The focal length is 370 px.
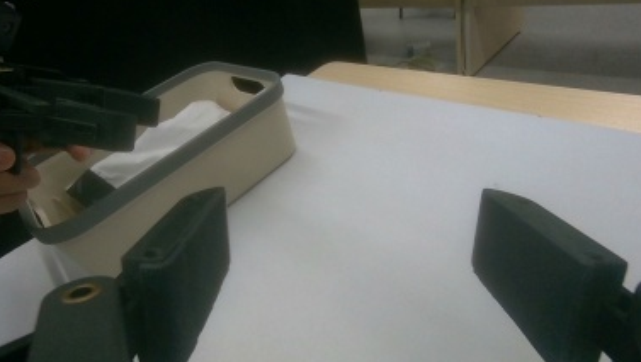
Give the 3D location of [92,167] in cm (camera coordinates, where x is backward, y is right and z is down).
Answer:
(-42.9, -26.9, -1.6)

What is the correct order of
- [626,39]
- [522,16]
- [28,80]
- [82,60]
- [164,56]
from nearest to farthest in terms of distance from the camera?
[28,80]
[82,60]
[164,56]
[626,39]
[522,16]

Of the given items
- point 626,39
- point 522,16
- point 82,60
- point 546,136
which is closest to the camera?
point 546,136

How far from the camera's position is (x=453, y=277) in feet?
0.842

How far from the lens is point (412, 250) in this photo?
11.16 inches

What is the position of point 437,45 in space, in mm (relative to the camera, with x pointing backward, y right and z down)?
(-2148, 677, -787)

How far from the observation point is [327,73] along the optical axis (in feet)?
2.092

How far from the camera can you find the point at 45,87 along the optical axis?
24.9cm

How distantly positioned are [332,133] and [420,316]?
0.255 meters

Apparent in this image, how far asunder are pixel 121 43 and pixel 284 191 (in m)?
0.941

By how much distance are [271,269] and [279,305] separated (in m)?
0.037

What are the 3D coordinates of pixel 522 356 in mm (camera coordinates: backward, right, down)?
(-208, 115, 99)

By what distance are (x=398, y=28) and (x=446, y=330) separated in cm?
257.5

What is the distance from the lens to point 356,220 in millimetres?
324

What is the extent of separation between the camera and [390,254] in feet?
0.937

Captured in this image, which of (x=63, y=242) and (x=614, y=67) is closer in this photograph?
(x=63, y=242)

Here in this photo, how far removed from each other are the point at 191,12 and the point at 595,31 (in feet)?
6.184

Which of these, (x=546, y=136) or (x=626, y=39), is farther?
(x=626, y=39)

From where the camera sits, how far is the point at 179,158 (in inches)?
12.66

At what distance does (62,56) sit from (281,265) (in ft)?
3.319

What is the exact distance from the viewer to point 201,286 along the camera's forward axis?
7.6cm

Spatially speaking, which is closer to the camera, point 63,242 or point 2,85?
point 2,85

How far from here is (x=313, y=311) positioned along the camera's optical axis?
264mm
